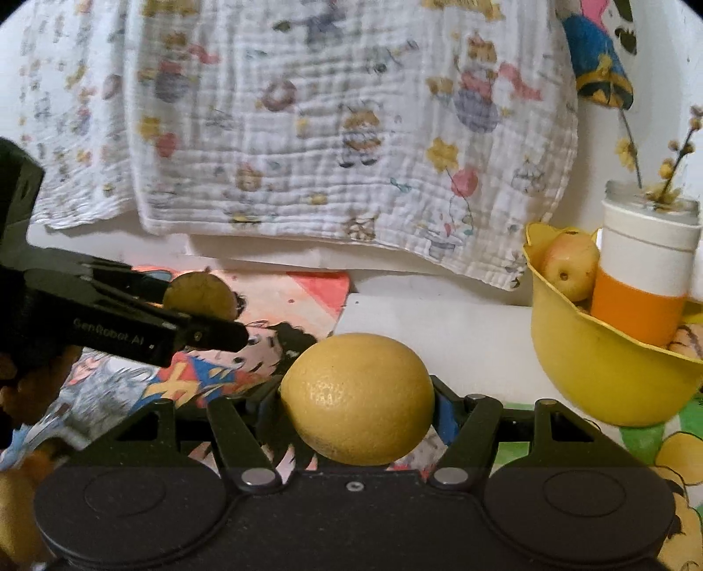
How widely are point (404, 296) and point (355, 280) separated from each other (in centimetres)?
5.9

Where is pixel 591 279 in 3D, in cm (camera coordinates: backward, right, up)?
(-20.6, 18.2, 1.8)

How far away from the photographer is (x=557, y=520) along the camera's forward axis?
3.8 cm

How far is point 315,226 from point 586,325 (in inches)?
10.09

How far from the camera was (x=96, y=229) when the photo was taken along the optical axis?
1.454 ft

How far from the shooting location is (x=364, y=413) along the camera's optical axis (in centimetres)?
10.0

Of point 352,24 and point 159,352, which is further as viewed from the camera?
point 352,24

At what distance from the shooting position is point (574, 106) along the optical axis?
0.20 meters

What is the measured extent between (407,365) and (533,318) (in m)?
0.19

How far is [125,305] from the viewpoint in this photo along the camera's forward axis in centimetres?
12.2

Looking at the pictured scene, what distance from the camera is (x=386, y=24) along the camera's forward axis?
207 mm

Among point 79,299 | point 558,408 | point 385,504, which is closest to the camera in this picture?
point 385,504

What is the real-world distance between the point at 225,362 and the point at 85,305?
0.19 metres

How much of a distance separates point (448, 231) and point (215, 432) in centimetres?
26.4

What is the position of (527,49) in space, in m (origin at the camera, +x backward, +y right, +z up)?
(-0.177, 0.139, 0.204)

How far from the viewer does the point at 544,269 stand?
0.23 m

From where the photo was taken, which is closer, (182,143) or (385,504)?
(385,504)

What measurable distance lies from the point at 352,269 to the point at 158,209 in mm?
233

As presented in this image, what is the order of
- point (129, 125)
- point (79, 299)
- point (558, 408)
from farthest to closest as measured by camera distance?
point (129, 125)
point (79, 299)
point (558, 408)

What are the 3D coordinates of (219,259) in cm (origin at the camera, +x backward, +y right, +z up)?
(-40.6, -18.0, 5.7)

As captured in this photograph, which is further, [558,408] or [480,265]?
[480,265]

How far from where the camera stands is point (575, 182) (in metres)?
0.25

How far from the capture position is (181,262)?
0.43 m
